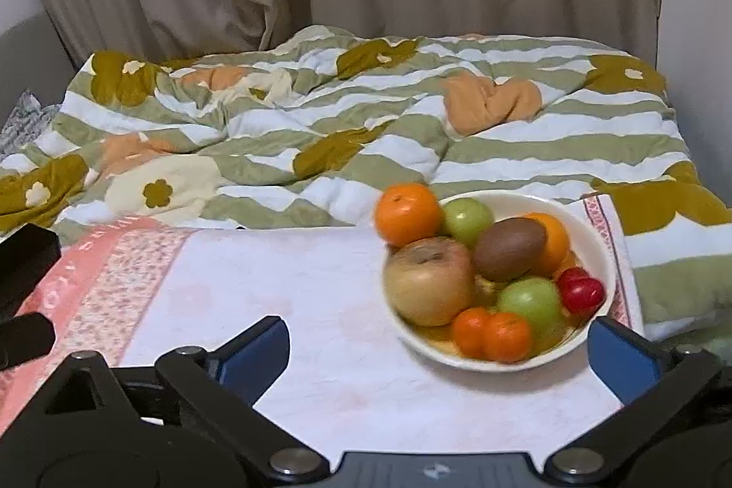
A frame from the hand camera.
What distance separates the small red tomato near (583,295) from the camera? about 35.3cm
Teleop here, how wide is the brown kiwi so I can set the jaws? about 4.8cm
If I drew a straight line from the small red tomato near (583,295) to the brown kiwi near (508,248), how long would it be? about 6.9cm
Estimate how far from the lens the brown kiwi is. about 35.8cm
